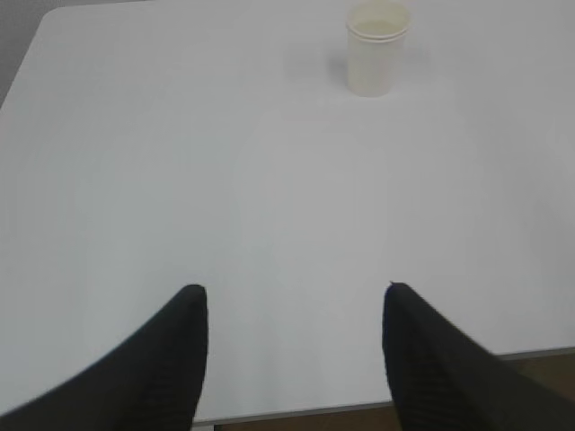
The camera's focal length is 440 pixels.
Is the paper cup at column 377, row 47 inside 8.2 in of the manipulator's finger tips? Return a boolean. False
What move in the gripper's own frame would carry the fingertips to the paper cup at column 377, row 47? 3.0 in to the right, 2.3 in up, 12.7 in forward
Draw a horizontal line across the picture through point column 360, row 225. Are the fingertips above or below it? Below
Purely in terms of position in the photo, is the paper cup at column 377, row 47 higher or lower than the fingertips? Higher
